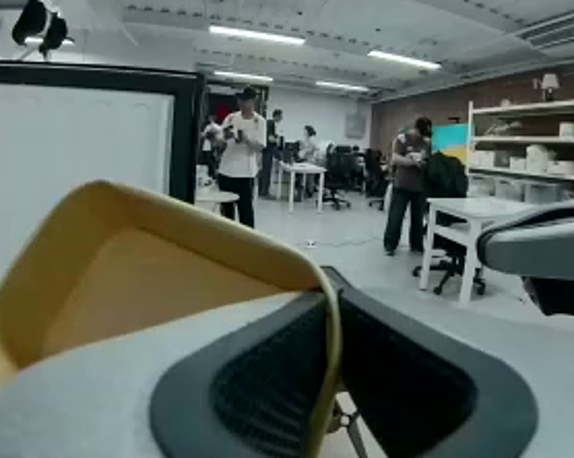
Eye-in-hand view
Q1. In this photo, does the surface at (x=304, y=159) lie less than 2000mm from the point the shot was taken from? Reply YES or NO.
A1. NO.

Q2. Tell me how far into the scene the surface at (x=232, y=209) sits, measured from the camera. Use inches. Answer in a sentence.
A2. Seen from the camera, the surface at (x=232, y=209) lies at a depth of 118.8in.

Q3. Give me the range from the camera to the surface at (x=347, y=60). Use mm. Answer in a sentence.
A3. Seen from the camera, the surface at (x=347, y=60) lies at a depth of 4255mm.

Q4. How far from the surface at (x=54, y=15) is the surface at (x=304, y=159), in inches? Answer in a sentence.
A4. Measured point to point, the surface at (x=304, y=159) and the surface at (x=54, y=15) are 145.3in apart.

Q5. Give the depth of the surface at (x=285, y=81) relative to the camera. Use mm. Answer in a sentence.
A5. Seen from the camera, the surface at (x=285, y=81) lies at a depth of 4443mm.

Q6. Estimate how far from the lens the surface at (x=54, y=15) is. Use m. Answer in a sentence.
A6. The distance from the camera to the surface at (x=54, y=15) is 1.421m.

